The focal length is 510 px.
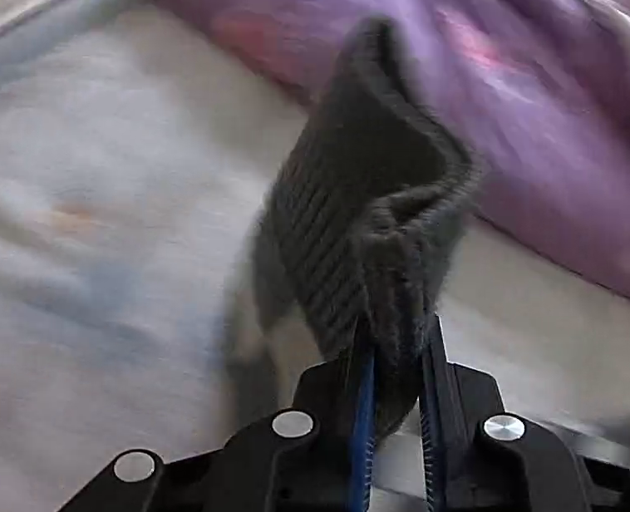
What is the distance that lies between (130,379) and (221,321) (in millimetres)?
80

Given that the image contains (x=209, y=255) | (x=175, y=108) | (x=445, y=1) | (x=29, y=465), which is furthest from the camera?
(x=445, y=1)

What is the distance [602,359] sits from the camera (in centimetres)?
43.0

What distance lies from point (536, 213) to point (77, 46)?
1.590 ft

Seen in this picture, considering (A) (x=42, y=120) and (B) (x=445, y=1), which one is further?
(B) (x=445, y=1)

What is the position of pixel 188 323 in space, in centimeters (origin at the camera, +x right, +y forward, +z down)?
(-9.1, 35.5, 4.9)

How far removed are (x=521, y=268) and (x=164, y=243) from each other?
1.070 feet

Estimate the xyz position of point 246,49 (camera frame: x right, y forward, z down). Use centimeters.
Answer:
(-7.1, 46.1, -19.6)

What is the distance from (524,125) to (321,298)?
40.2cm

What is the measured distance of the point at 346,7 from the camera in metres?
0.475

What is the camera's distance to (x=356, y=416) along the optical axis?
0.280ft

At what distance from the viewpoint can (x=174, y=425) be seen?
0.312 m

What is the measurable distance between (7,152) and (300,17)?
11.88 inches

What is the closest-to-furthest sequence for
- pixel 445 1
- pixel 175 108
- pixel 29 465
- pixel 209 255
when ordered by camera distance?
pixel 29 465 → pixel 209 255 → pixel 175 108 → pixel 445 1

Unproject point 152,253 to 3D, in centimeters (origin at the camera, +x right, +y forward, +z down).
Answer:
(-12.5, 37.7, 0.0)

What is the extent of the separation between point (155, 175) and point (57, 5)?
0.269 m

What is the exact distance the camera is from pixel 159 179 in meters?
0.412

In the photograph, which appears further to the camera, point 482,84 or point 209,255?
point 482,84

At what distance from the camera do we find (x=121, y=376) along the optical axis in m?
0.321

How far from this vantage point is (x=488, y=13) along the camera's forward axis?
1.808ft

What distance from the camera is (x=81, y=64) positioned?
0.444 m

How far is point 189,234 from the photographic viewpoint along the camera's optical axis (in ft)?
1.291

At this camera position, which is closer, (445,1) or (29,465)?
(29,465)
